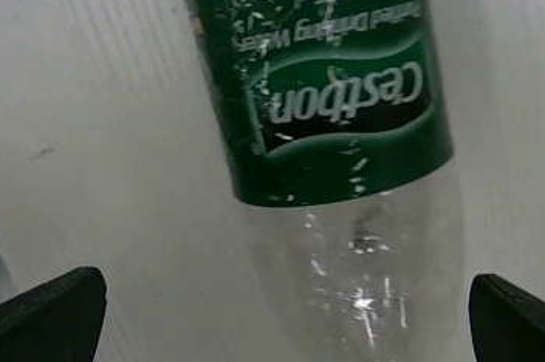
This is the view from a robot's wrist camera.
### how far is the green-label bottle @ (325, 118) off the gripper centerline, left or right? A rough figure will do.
10mm right

